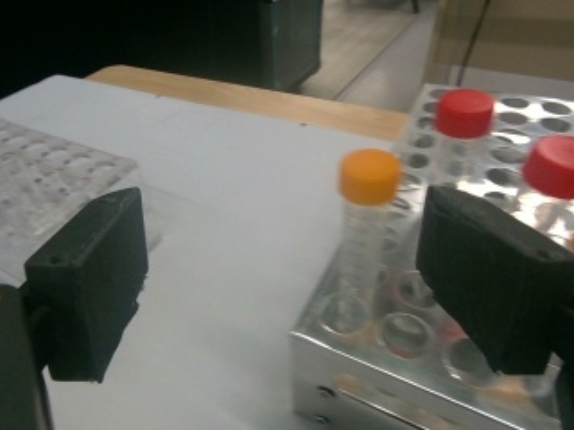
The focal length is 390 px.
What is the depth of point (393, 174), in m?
0.130
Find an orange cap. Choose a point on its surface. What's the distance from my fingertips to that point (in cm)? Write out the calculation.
Where the fingertips would meet: pixel (285, 237), depth ≈ 11.2 cm
Orange cap: pixel (370, 178), depth ≈ 12.9 cm
Forward = object depth - fingertip depth = 12.9 - 11.2 = 1.7 cm
Right of the fingertips ≈ 2.9 cm
Down from the fingertips ≈ -1.9 cm
Straight-line distance = √(forward² + right² + down²) = √(1.7² + 2.9² + (-1.9)²) = 3.9 cm
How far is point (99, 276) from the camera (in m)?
0.074
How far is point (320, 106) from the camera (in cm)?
48.6
